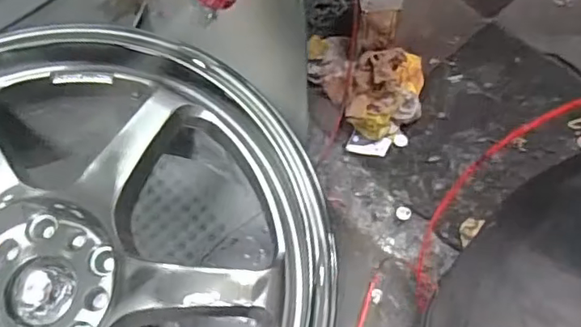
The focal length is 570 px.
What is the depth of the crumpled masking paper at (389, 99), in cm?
167.1
